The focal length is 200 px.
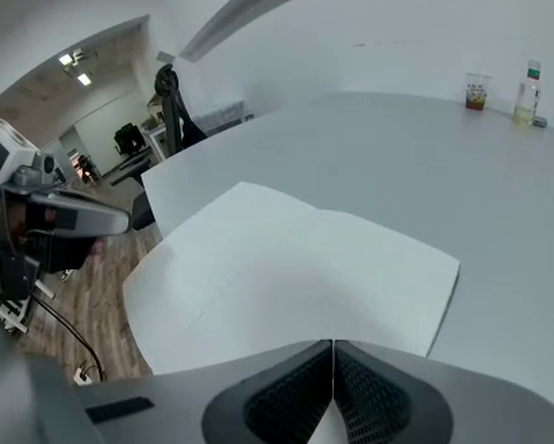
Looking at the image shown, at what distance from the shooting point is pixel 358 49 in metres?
0.757

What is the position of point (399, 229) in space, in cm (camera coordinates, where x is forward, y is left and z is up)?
(16.3, -10.9, -0.6)

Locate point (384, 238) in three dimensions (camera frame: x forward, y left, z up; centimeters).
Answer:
(15.8, -9.1, -1.4)

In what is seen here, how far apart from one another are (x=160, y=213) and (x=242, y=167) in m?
0.164

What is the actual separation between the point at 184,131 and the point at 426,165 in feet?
4.334

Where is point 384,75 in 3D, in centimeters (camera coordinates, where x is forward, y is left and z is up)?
(73.4, -43.3, 67.3)

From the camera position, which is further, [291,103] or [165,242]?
[291,103]

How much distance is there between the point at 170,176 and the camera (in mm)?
498

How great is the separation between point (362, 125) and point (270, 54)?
1.204 meters

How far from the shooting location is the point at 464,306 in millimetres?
93

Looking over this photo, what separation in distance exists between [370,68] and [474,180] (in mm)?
894

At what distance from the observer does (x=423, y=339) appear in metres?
0.089

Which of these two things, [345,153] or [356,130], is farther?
[356,130]

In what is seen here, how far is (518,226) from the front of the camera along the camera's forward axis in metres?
0.113

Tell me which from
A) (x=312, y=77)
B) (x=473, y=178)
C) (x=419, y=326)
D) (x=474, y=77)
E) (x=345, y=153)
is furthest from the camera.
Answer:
(x=312, y=77)

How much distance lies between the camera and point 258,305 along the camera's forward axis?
0.152 m

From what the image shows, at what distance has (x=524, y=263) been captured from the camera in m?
0.088

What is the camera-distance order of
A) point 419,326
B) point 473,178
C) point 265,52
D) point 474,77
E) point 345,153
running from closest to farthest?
point 419,326
point 473,178
point 345,153
point 474,77
point 265,52

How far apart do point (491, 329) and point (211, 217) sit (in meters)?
0.307

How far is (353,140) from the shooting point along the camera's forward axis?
0.362 meters

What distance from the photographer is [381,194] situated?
211 millimetres

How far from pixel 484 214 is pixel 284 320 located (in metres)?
0.217

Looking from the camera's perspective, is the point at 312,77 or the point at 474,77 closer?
the point at 474,77
